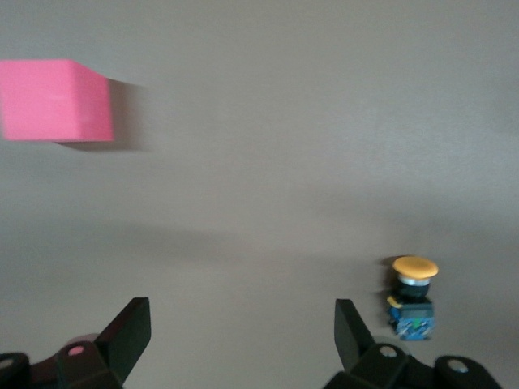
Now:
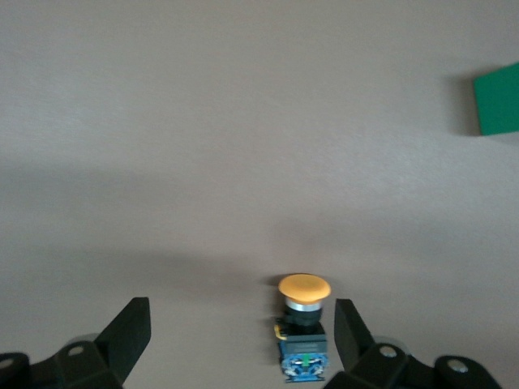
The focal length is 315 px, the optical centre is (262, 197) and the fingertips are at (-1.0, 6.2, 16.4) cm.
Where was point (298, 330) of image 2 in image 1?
[409, 300]
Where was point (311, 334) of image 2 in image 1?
[421, 303]
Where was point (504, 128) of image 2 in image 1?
out of view
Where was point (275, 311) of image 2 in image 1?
[389, 285]
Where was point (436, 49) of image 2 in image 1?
out of view
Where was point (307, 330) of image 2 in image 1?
[417, 300]
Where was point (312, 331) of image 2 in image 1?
[421, 301]
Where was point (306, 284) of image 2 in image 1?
[416, 264]
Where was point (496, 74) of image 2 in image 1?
out of view
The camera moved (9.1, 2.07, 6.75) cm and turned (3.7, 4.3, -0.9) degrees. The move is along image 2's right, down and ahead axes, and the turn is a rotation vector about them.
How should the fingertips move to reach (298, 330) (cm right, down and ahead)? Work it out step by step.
In image 1: (409, 300)
Lens distortion: small
Corrected for the turn = (409, 300) rotated by (-3.7, -4.3, 0.9) degrees = (382, 321)
Disparity in x = 382 − 298 = 84 px
Pixels from centre = 382 − 262 = 120 px
Depth = (focal length × move right − pixels from centre × move ahead) / disparity = (315 × 9.1 − 120 × 6.75) / 84 = (2866.5 − 810) / 84 = 2056.5 / 84 = 24.5 cm
Right of the camera = (x − centre x) × depth / focal length = (298 − 262) × 24.5 / 315 = 2.8 cm
Down from the camera = (y − centre y) × depth / focal length = (330 − 197) × 24.5 / 315 = 10.3 cm
Offset = (right, down, depth) − fingertips = (2.8, 10.3, 24.5) − (-1.0, 6.2, 16.4) = (3.8, 4.1, 8.1) cm
Is that point where the fingertips would close? no
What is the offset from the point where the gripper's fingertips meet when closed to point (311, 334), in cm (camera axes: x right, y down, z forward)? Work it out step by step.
In image 1: (421, 303)
Lens distortion: small
Corrected for the turn = (421, 303) rotated by (-3.7, -4.3, 0.9) degrees = (394, 324)
Disparity in x = 394 − 311 = 83 px
Pixels from centre = 394 − 262 = 132 px
Depth = (focal length × move right − pixels from centre × move ahead) / disparity = (315 × 9.1 − 132 × 6.75) / 83 = (2866.5 − 891) / 83 = 1975.5 / 83 = 23.8 cm
Right of the camera = (x − centre x) × depth / focal length = (311 − 262) × 23.8 / 315 = 3.7 cm
Down from the camera = (y − centre y) × depth / focal length = (334 − 197) × 23.8 / 315 = 10.4 cm
Offset = (right, down, depth) − fingertips = (3.7, 10.4, 23.8) − (-1.0, 6.2, 16.4) = (4.7, 4.2, 7.4) cm
Is that point where the fingertips would close? no
